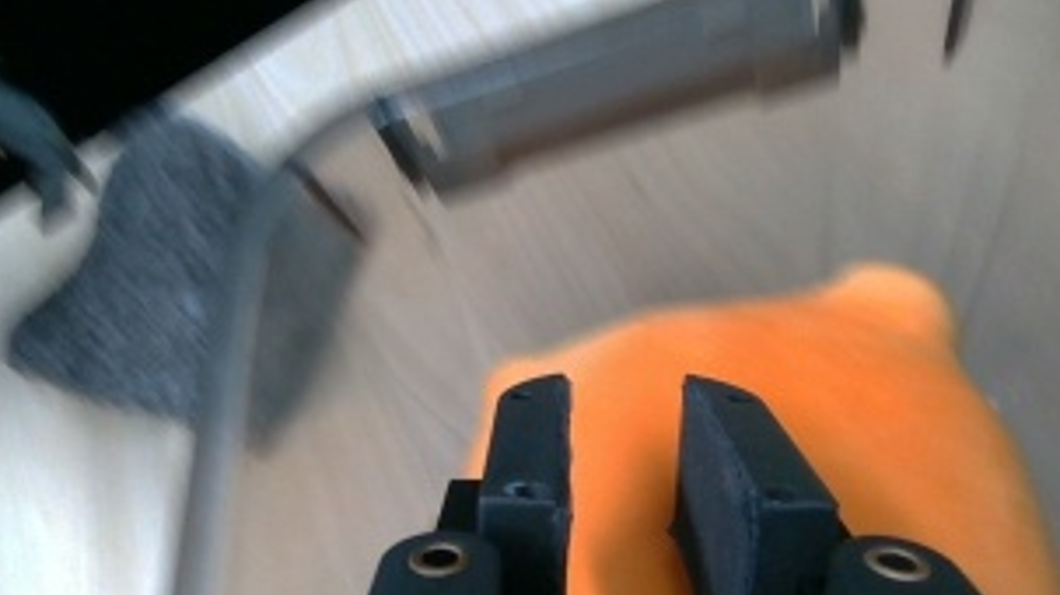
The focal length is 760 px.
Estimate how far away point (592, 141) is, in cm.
17.0
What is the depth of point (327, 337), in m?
0.310
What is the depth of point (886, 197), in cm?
25.9
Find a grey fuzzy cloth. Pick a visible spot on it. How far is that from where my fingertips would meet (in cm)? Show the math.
Where the fingertips would meet: at (609, 425), depth: about 11.2 cm
Grey fuzzy cloth: at (113, 337), depth: about 29.8 cm
Ahead = object depth - fingertip depth = 29.8 - 11.2 = 18.6 cm
Right of the fingertips: about -18.0 cm
Down from the fingertips: about -2.4 cm
Distance = sqrt(ahead^2 + right^2 + down^2) = sqrt(18.6^2 + (-18.0)^2 + (-2.4)^2) = 26.0 cm
